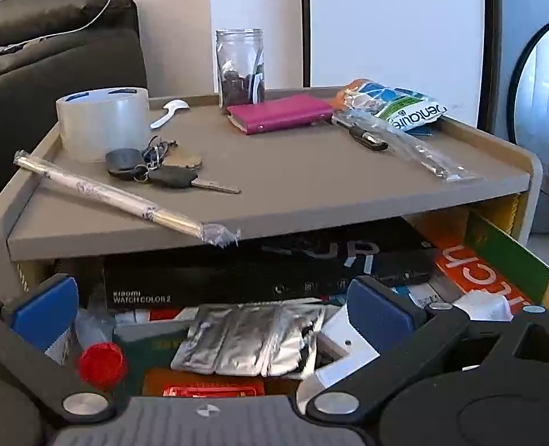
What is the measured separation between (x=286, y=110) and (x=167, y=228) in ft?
0.839

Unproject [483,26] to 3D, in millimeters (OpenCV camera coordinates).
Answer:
(556, -475, 926)

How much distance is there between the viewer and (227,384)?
0.244m

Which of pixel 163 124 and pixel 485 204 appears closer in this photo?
pixel 485 204

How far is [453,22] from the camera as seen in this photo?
36.88 inches

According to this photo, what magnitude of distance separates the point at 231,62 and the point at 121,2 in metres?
1.156

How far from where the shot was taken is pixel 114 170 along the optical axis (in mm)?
318

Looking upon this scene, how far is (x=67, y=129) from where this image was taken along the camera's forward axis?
362mm

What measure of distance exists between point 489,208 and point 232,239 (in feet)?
0.935

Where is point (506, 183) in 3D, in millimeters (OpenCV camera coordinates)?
(203, -28, 333)

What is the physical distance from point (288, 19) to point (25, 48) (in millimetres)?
724

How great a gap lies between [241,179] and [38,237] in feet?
0.512

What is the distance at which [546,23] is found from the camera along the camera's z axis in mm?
850

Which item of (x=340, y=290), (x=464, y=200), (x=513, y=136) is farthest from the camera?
(x=513, y=136)

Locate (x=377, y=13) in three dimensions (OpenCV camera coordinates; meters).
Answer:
(0.270, -0.507, 0.957)

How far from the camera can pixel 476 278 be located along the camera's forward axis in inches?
13.89

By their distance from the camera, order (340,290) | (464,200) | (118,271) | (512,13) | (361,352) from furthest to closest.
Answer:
1. (512,13)
2. (340,290)
3. (464,200)
4. (118,271)
5. (361,352)

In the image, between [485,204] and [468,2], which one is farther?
[468,2]

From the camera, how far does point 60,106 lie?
0.358 m

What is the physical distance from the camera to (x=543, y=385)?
2.39 inches

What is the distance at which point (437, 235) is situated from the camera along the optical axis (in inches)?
16.34

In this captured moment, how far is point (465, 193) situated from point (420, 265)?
80 mm

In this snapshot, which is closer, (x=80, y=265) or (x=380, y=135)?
(x=80, y=265)
